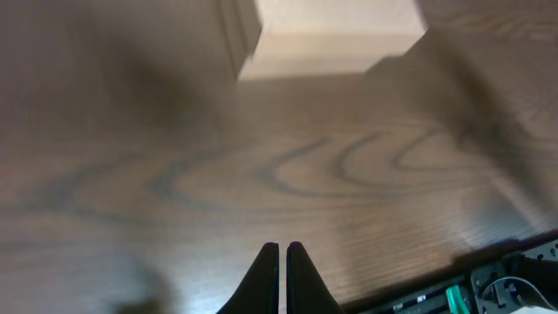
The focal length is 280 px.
Operator: I'm trying to figure out if the point at (526, 194) or the point at (105, 44) is closer to the camera. Which?
Robot: the point at (105, 44)
Operator: Based on this photo, what's the distance between the point at (105, 44) and the point at (456, 185)? Roughly is fine.
Robot: 50cm
Operator: Quick one: depth of the point at (425, 136)? Roughly is fine.
Robot: 42cm
Operator: For this image, determine the depth of the point at (456, 185). Roughly is fine.
Robot: 43cm
